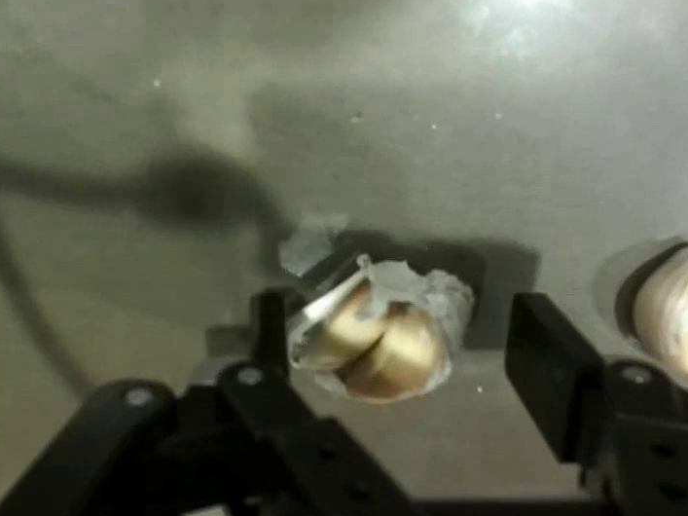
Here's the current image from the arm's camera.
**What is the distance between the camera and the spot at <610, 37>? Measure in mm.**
163 mm.

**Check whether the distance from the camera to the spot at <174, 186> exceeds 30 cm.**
no

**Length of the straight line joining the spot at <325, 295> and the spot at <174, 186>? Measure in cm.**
That's roughly 4.4 cm.

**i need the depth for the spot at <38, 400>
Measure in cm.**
Roughly 18.3 cm from the viewpoint.

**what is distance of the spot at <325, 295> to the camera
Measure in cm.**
Roughly 17.3 cm.

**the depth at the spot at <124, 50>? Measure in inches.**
The depth is 6.0 in.

